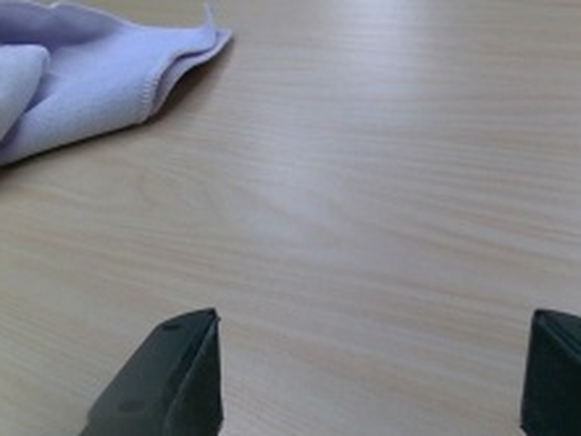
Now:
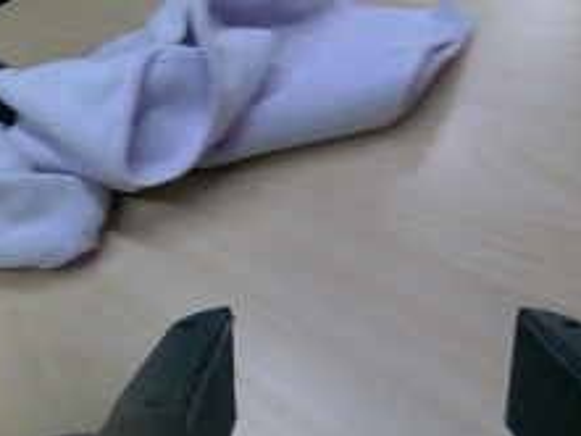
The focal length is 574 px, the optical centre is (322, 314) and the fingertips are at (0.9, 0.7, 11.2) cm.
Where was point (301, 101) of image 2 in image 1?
[64, 104]
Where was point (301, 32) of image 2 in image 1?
[74, 45]
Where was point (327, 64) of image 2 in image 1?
[90, 71]
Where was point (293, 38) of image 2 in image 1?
[66, 50]
